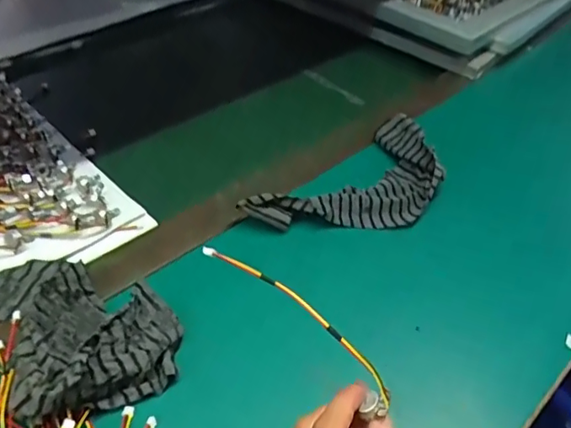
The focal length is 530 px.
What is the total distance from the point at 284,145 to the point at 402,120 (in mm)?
373

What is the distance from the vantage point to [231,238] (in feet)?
1.744

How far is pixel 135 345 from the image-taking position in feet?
1.282

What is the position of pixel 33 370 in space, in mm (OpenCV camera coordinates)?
(-158, 98, 333)

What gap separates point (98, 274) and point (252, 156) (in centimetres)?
60.1

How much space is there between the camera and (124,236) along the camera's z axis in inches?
20.90

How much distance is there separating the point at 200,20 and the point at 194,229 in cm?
61.0

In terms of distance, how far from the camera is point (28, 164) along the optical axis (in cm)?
56.3

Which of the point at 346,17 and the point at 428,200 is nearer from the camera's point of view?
the point at 428,200

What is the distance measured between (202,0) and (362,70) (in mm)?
321

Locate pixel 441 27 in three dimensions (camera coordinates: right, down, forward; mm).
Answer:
(226, -270, 769)

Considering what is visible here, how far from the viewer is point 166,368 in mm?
395

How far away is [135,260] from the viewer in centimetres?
52.1

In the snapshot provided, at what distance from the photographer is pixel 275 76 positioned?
1.002m

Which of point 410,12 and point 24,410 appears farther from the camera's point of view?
point 410,12

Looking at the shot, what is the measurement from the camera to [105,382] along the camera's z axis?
366 mm

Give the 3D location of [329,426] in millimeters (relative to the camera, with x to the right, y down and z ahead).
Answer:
(24, 117, 293)

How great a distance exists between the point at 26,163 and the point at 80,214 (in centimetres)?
9.2

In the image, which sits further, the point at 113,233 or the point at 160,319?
the point at 113,233

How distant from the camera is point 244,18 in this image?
97.6cm

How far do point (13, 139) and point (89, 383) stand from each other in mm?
356

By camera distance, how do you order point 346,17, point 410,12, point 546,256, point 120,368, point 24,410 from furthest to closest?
1. point 546,256
2. point 346,17
3. point 410,12
4. point 120,368
5. point 24,410

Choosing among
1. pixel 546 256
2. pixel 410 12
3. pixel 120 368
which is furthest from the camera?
pixel 546 256
